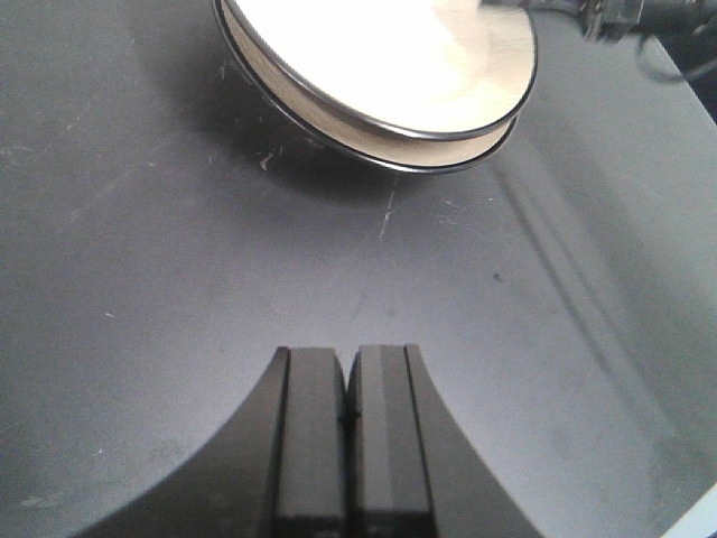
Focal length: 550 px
**Question:** Taking depth into account, what's the distance between the top plate located at x=392, y=57 and the point at x=437, y=22? No need to be exact.
**Answer:** 57 mm

**Question:** Depth-wise, which is further back, the point at x=397, y=444 or the top plate located at x=392, y=57?
**Answer:** The top plate located at x=392, y=57

**Question:** Hey, which is nearer the camera, the point at x=437, y=22 or the point at x=525, y=478?
**Answer:** The point at x=525, y=478

**Question:** whats closer to the camera the point at x=271, y=68 or the point at x=633, y=452
**Answer:** The point at x=271, y=68

**Question:** What's the straight distance from the point at x=561, y=252 over to the point at x=106, y=154? No need to be exact.
**Answer:** 322 mm

